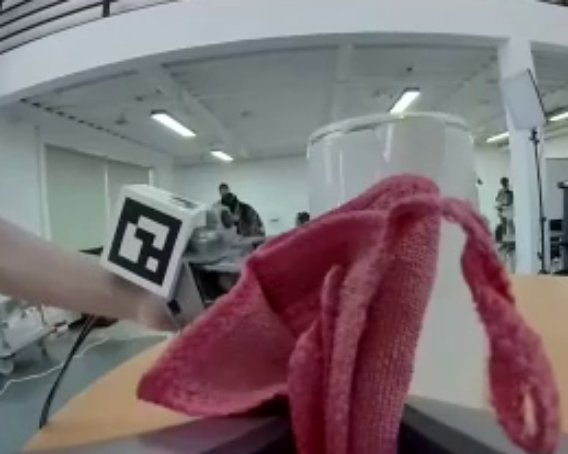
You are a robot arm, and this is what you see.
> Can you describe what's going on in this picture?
A pinkish-red cloth is held up close to the camera, in front of a clear, rounded container on a light wood-coloured surface. To the left is an arm beside a white block with a black-and-white square marker. Behind them is a bright white room with ceiling lights and a few people in the distance.
> Determine whether the cloth seen at column 345, row 358 is located at a distance greater than 0.063 meters from the camera.
yes
> Can you measure the spot at pixel column 332, row 18 to the cloth seen at column 345, row 358 (metres)?
The distance from the spot at pixel column 332, row 18 to the cloth seen at column 345, row 358 is 3.00 meters.
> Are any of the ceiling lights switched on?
Yes, several are lit.
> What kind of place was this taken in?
A large indoor room with white walls, like a lab or workshop
